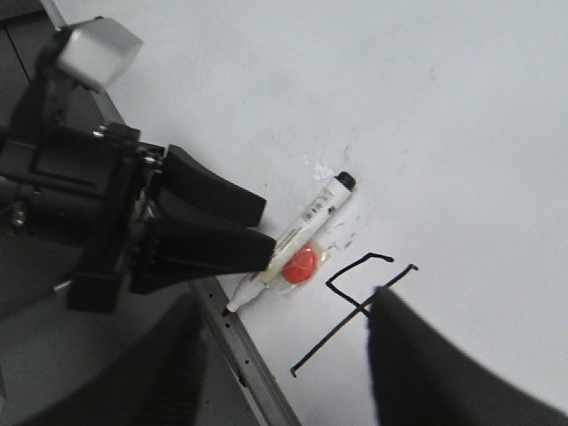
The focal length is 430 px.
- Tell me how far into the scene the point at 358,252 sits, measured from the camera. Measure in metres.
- 0.29 metres
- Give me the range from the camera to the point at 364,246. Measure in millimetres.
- 284 millimetres
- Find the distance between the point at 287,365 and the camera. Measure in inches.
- 12 inches
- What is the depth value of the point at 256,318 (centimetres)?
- 32 centimetres
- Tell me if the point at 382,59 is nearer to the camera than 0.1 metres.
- no
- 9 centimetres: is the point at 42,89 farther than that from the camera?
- yes
